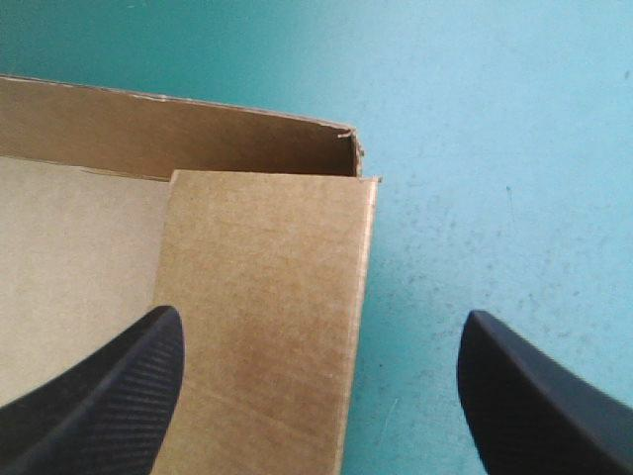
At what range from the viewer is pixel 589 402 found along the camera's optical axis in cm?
8.0

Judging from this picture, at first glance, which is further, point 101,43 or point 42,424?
point 101,43

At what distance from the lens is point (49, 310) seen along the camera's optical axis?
0.28 metres

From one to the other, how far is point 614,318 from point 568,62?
0.14 metres

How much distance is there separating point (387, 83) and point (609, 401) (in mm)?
219

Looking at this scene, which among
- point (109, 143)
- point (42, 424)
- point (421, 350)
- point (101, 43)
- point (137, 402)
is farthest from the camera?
point (101, 43)

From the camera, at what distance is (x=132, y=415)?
9.3 centimetres

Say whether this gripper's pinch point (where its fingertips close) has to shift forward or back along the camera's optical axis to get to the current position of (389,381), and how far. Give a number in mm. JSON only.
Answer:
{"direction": "forward", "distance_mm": 132}

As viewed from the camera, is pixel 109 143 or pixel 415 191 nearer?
pixel 109 143

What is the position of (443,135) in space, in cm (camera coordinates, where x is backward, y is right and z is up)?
(-26.7, 7.0, 4.3)

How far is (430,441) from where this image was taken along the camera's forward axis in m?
0.25

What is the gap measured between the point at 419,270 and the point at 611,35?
6.39 inches

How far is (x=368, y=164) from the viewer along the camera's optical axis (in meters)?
0.27

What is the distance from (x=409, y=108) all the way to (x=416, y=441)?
17.5 cm

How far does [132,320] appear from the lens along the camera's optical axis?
27.1 cm

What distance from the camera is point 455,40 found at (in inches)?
10.69

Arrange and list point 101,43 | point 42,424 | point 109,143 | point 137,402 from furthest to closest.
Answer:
point 101,43 → point 109,143 → point 137,402 → point 42,424

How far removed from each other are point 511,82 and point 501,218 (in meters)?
0.07

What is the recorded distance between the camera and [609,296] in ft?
0.82

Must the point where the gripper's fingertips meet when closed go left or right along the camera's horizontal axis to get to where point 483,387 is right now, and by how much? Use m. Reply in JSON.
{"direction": "right", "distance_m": 0.035}

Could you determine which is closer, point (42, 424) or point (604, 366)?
point (42, 424)

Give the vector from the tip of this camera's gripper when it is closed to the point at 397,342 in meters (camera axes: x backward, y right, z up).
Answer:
(-0.134, 0.041, -0.035)

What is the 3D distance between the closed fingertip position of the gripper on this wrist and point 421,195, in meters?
0.16

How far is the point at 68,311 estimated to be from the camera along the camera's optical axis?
27.4 centimetres

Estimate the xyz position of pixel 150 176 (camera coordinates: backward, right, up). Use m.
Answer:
(-0.276, -0.093, 0.021)

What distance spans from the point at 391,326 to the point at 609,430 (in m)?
0.19

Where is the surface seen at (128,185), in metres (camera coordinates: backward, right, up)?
(-0.281, -0.107, 0.017)
